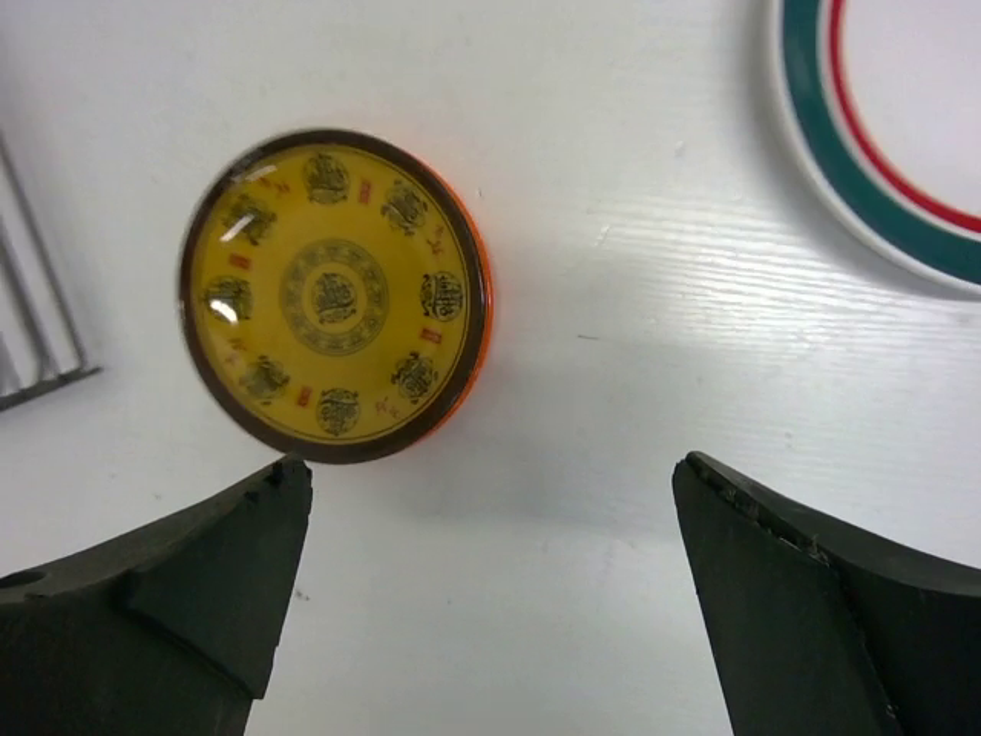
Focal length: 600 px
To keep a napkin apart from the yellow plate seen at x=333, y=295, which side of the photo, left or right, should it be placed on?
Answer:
Right.
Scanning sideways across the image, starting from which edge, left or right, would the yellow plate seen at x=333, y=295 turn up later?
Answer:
Right.
